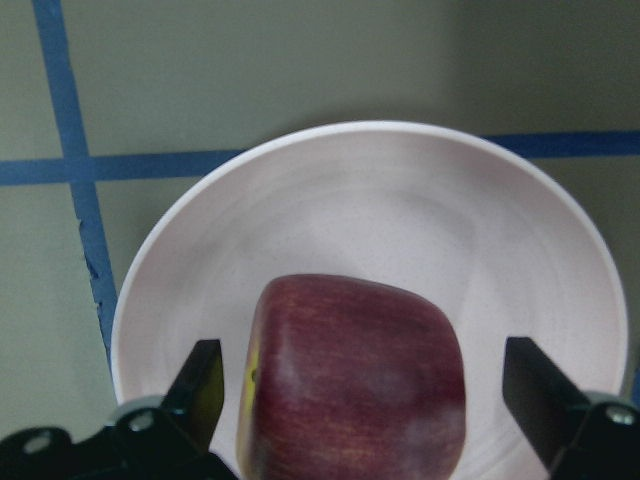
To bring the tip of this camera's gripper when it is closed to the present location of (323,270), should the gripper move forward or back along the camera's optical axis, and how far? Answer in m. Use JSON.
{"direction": "forward", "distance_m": 0.033}

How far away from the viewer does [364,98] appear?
175 millimetres

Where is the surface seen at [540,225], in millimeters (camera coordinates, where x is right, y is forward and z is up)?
(78, 172, 5)

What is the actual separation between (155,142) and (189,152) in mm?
13

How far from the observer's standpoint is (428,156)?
0.166 m

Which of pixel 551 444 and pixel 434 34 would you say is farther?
pixel 434 34

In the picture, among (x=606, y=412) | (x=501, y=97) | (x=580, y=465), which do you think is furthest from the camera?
(x=501, y=97)

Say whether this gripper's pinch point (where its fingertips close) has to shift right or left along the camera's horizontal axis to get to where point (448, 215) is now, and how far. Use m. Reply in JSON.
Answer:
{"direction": "right", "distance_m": 0.036}

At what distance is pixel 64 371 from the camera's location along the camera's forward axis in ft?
0.686

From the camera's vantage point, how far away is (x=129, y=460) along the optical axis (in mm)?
87

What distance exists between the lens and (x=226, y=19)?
0.166 metres

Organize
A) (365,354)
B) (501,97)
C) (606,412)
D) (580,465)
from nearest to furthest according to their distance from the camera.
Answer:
1. (580,465)
2. (606,412)
3. (365,354)
4. (501,97)

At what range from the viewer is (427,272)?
19.4 cm

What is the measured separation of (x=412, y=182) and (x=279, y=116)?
0.184 feet

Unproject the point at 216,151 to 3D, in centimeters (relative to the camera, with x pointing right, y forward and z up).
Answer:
(-4.3, 18.1, 3.4)

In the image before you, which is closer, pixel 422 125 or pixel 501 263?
pixel 422 125

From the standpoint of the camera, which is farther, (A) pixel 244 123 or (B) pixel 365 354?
(A) pixel 244 123

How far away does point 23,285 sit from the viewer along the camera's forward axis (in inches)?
7.71

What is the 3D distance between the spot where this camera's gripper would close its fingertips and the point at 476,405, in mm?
87

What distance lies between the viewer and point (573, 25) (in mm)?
169

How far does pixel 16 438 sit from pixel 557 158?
0.627 ft

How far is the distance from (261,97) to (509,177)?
9.4 centimetres

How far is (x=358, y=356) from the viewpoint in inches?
5.03

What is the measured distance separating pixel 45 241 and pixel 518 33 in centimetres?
20.0

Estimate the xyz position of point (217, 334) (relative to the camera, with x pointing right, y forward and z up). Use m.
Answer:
(-0.047, 0.198, -0.041)

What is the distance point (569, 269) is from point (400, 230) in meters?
0.065

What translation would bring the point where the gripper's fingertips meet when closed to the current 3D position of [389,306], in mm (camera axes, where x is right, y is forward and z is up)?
(7, -16, 18)
